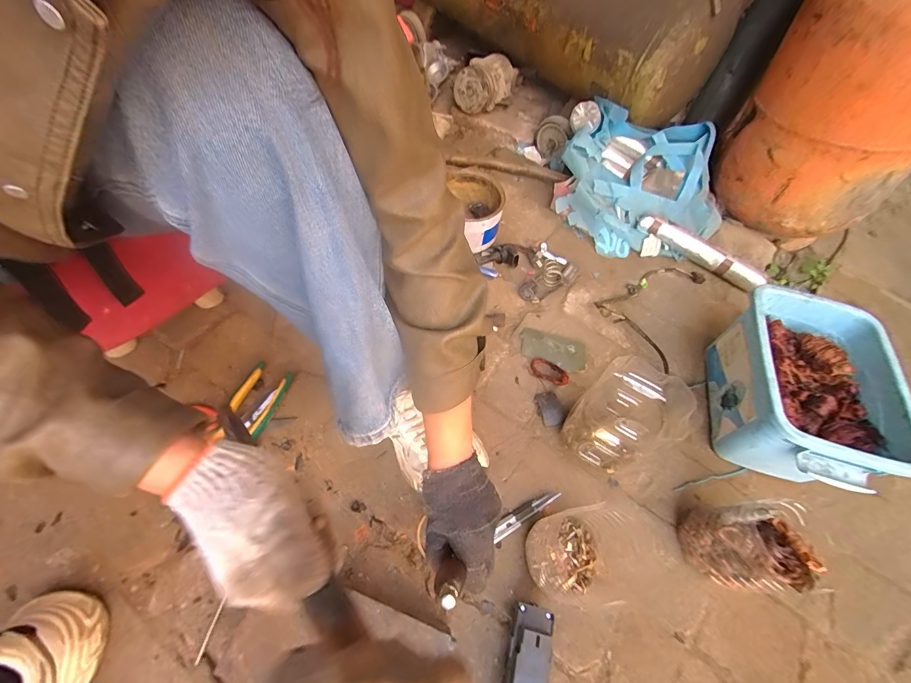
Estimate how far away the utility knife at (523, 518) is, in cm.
55.2
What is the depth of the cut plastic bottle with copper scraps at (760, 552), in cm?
48.9
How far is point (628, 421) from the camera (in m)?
0.49
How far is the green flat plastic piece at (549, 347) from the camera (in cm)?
68.9
